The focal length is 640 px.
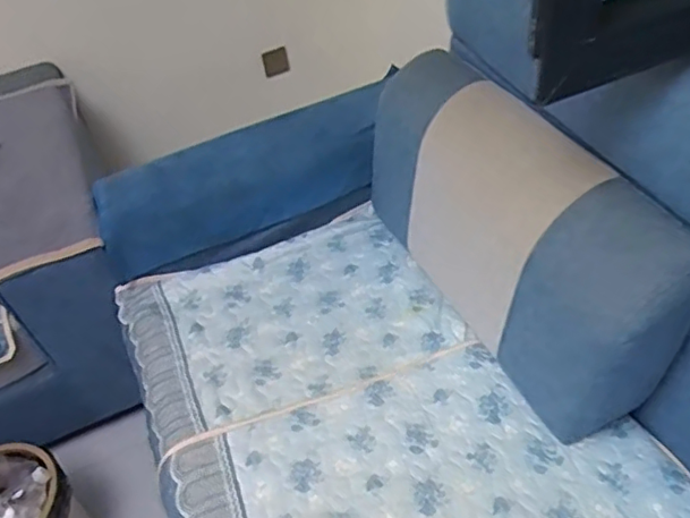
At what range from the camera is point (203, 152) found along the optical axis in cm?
137.7

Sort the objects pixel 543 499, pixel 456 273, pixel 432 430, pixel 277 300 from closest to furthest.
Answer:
pixel 543 499 → pixel 432 430 → pixel 456 273 → pixel 277 300

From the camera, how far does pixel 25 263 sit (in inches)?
48.12

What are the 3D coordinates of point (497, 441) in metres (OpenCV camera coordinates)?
(0.240, 0.286, 0.997)

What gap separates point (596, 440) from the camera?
3.241 ft

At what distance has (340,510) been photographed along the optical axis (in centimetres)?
94.6

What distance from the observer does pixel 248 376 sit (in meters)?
1.135

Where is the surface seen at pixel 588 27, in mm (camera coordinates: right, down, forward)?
(235, -223, 623)

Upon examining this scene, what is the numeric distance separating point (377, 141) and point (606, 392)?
0.658 m

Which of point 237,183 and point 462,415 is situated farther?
point 237,183

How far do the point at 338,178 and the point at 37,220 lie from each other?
0.626 metres

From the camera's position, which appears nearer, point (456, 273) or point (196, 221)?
point (456, 273)

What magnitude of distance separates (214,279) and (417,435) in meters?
0.527

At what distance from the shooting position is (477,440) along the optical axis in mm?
1006

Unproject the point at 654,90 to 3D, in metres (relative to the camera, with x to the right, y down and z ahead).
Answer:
(0.369, -0.201, 0.769)

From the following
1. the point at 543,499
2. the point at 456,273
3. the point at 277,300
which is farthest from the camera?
the point at 277,300

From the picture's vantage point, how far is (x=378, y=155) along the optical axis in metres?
1.304

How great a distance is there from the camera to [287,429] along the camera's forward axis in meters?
1.051

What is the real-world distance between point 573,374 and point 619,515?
0.709ft

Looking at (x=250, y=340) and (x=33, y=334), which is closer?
(x=250, y=340)

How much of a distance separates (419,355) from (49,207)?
0.814 m

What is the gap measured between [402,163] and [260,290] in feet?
1.249

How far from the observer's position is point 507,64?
1.108 m
